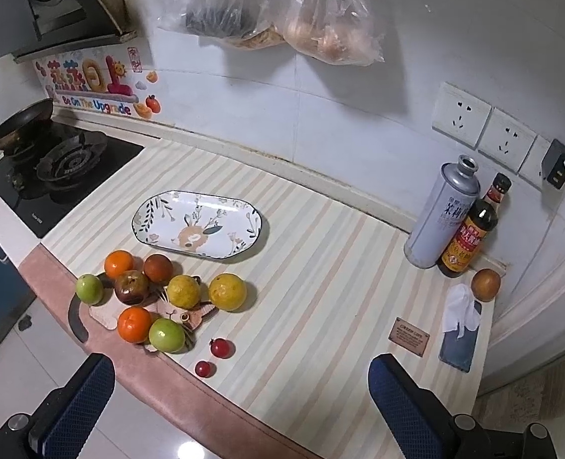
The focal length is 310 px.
pixel column 372, row 413 z distance from camera - 16.1 inches
estimated depth of pixel column 428, row 285 - 22.4 inches
depth of pixel column 287, row 101 - 23.8 inches
range to pixel column 246, row 136 - 28.7 inches
depth to pixel column 91, row 199 - 27.3 inches
pixel column 428, row 285 ↔ pixel column 287, row 101 distance - 18.3 inches
pixel column 301, row 229 distance from lens - 25.3 inches
